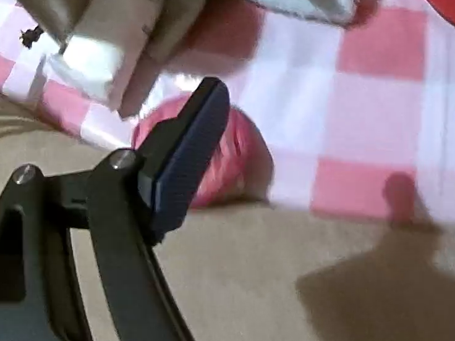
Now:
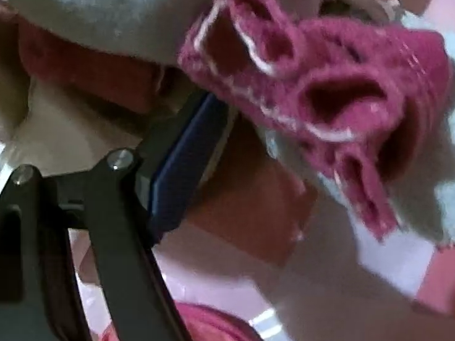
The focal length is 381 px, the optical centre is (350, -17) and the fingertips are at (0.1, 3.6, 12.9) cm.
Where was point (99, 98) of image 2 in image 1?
out of view
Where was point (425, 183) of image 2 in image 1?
out of view
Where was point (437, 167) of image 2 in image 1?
out of view
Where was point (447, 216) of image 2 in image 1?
out of view
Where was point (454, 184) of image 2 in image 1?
out of view
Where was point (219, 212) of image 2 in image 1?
[209, 38]
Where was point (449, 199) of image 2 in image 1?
out of view
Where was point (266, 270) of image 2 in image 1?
[241, 64]
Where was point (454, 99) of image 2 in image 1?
out of view
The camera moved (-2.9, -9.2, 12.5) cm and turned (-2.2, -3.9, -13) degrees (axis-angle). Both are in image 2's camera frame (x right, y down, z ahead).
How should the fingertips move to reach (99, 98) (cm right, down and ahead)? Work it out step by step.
In image 1: out of view, so can't triangulate
Estimated depth: about 12.3 cm
Right of the camera: about -10.1 cm
Down from the camera: about 4.6 cm
From the fingertips = (right, down, depth) - fingertips = (-10.1, 4.6, 12.3) - (0.1, 3.6, 12.9) = (-10.2, 1.0, -0.6) cm
If I closed now, would that point be between the fingertips? no
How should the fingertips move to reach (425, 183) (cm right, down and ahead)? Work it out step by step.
In image 1: out of view, so can't triangulate
Estimated depth: about 13.2 cm
Right of the camera: about 2.9 cm
Down from the camera: about 7.8 cm
From the fingertips = (right, down, depth) - fingertips = (2.9, 7.8, 13.2) - (0.1, 3.6, 12.9) = (2.8, 4.2, 0.3) cm
If I closed now, would that point be between the fingertips? no
